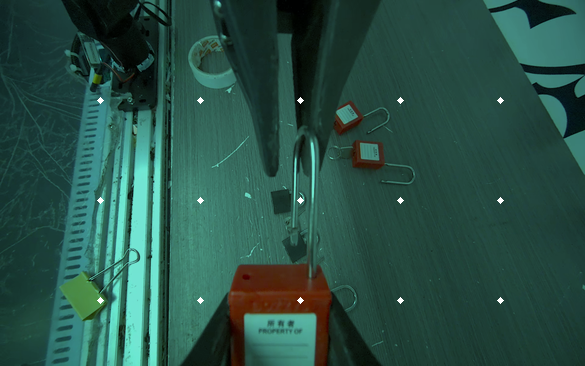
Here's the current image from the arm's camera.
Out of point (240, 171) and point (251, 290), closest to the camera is point (251, 290).
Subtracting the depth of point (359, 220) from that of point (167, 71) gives 71 millimetres.
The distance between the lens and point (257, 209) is 314 millimetres.
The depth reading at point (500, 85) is 414 millimetres.
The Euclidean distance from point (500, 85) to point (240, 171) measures 542 millimetres.
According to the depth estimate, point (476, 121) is 385 millimetres from the camera.
